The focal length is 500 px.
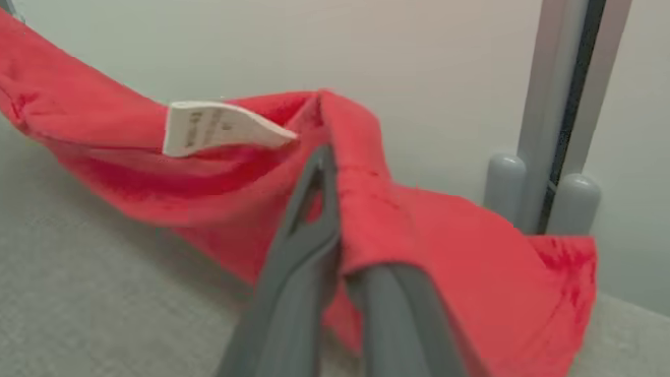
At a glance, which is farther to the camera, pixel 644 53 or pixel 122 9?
pixel 122 9

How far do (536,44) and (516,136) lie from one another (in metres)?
0.099

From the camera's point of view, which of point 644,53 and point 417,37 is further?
point 417,37

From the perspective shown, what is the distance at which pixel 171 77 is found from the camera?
0.721 metres

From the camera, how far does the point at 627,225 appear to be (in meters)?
0.479

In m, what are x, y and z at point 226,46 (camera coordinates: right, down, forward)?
(-0.141, -0.184, 0.624)

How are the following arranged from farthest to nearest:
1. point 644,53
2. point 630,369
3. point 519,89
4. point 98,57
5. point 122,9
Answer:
point 98,57 > point 122,9 > point 519,89 > point 644,53 > point 630,369

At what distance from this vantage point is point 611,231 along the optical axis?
0.492m

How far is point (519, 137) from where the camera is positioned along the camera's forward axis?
48.7 cm

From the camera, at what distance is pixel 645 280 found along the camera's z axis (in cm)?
50.4

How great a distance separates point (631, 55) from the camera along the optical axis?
38.8cm

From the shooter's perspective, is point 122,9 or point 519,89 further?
point 122,9

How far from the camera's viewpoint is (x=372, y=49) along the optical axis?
51.1 centimetres

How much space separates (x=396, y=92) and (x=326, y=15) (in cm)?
11.1

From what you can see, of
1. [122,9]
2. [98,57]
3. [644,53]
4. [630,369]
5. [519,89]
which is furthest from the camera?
[98,57]

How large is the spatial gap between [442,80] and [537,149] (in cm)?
11.5

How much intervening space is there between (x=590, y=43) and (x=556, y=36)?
28 mm

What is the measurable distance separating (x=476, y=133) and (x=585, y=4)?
164 mm

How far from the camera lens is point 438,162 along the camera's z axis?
55.1cm

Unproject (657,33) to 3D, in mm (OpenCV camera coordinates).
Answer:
(253, -122, 369)

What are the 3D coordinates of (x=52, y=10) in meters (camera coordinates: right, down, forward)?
(-0.466, -0.293, 0.791)

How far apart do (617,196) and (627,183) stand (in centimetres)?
1.8

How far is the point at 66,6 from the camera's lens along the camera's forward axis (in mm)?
762
